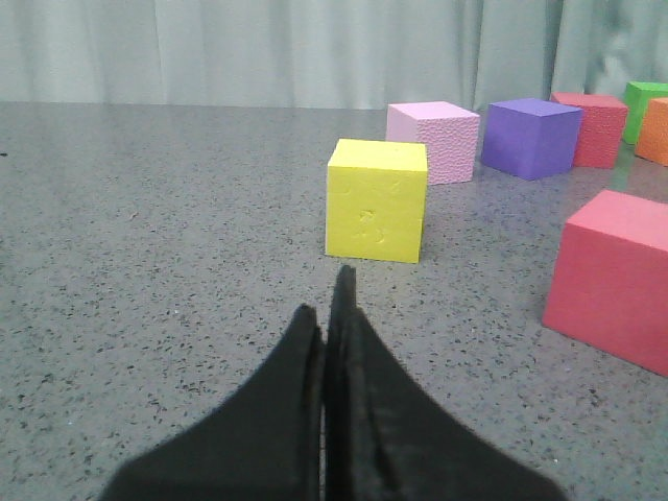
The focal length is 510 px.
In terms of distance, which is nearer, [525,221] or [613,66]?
[525,221]

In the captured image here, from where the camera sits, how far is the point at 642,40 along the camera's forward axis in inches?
27.95

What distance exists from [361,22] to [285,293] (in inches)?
20.50

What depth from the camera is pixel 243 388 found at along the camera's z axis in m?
0.08

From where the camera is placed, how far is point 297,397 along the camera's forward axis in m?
0.08

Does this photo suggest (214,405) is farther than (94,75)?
No

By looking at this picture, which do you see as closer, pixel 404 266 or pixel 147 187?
pixel 404 266

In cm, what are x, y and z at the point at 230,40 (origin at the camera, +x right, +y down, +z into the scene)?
(-14.3, -25.5, 70.1)

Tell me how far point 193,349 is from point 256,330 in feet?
0.10

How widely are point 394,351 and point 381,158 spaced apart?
12.7 cm

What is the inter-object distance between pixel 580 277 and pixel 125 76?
2.191 feet

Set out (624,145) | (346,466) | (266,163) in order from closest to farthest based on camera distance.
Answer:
(346,466), (266,163), (624,145)

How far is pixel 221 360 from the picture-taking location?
0.772 ft

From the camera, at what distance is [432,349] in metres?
0.25

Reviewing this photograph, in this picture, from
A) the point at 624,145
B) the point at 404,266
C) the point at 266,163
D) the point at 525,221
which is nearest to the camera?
the point at 404,266

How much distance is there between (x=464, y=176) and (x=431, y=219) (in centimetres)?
9.6

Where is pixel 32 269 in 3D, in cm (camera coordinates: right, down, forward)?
(-18.0, 2.5, 30.7)

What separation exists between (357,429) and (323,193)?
36.0 cm

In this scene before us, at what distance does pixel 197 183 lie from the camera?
44.8 cm

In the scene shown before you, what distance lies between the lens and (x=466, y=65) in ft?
2.37

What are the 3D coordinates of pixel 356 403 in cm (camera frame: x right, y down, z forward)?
(0.3, 2.7, 8.0)

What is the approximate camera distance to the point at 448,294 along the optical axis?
291 millimetres

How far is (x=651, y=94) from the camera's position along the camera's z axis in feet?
1.85
